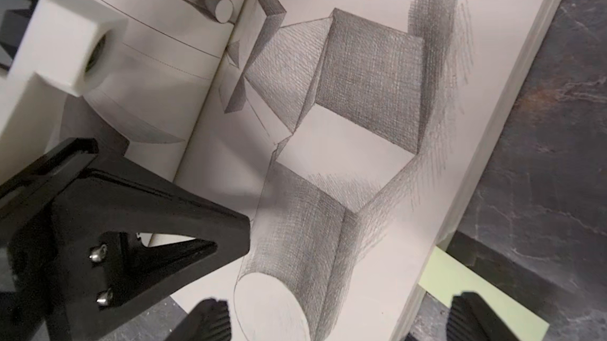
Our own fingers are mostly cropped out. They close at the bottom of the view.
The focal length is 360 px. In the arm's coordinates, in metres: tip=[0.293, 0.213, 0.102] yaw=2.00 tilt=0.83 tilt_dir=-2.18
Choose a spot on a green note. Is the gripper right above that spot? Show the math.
Green note: at (466, 272)
Spot straight below the gripper: (427, 278)
Gap right in the image ≈ 0.017 m
Gap up in the image ≈ 0.003 m
Image right, in the arm's axes = (cos(yaw), sin(yaw)) = (cos(2.00), sin(2.00)) = (-0.416, 0.909)
Image up, in the arm's axes = (-sin(yaw), cos(yaw)) = (-0.909, -0.416)
Move = gap right × image right + gap up × image up = 0.017 × (-0.416, 0.909) + 0.003 × (-0.909, -0.416) = (-0.010, 0.014) m
Target = tip + move = (0.293, 0.213) + (-0.010, 0.014) = (0.283, 0.227) m
Length of the move = √((-0.010)² + 0.014²) = 0.017 m
Lined up (within 0.02 m)? 0.017 < 0.02, so yes
